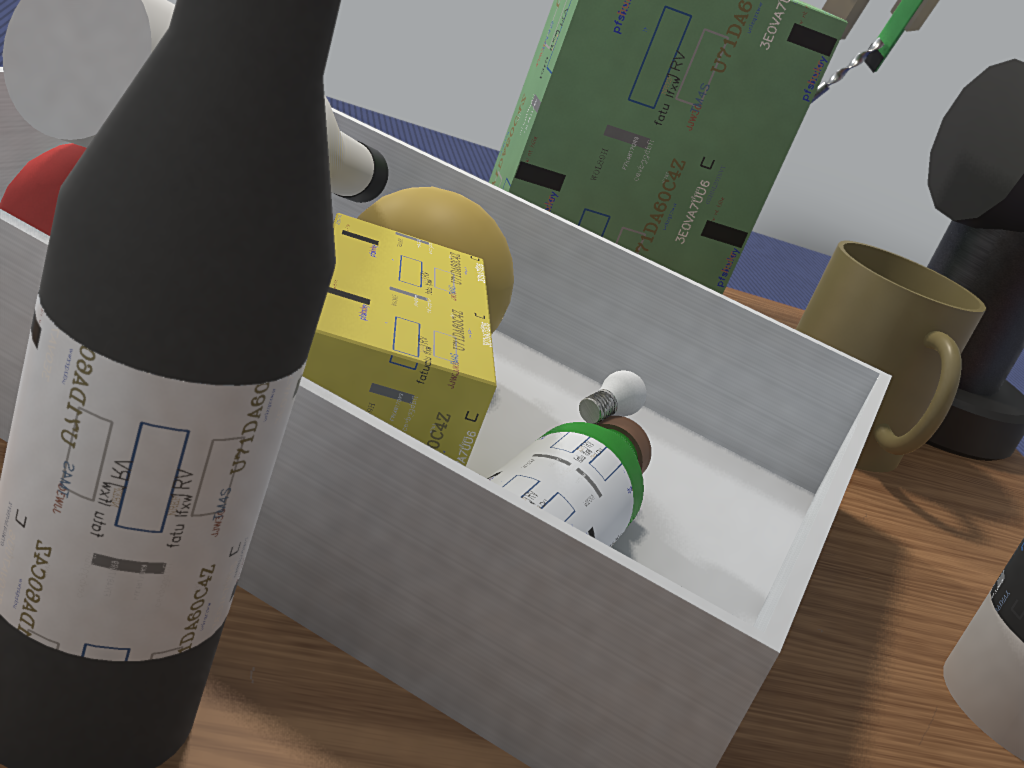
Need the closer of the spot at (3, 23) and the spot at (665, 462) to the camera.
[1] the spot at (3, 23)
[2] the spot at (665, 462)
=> 2
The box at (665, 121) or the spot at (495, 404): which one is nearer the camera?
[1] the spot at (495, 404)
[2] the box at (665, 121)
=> 1
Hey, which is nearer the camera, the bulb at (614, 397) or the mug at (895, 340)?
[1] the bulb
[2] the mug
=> 1
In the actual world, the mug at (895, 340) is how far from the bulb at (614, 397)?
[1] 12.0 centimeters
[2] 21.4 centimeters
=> 2
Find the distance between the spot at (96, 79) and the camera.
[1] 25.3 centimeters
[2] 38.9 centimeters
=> 2
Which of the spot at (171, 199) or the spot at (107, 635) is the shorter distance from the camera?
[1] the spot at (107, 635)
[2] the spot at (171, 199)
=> 2
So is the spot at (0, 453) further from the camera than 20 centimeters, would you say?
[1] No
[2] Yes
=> 2
